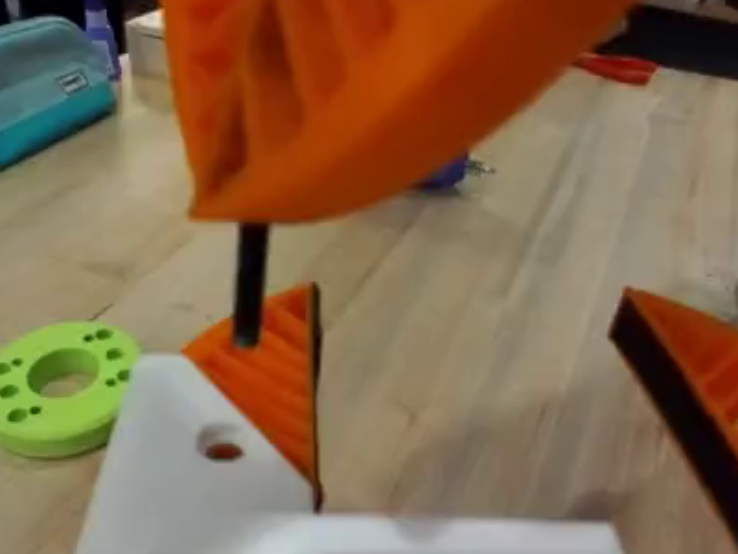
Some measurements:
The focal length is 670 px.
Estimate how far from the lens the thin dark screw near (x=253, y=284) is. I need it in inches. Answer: 5.1 inches
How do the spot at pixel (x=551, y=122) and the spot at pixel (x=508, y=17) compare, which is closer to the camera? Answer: the spot at pixel (x=508, y=17)
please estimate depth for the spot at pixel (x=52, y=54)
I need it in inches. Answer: 24.0 inches
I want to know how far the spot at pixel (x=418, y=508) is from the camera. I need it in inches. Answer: 13.0 inches
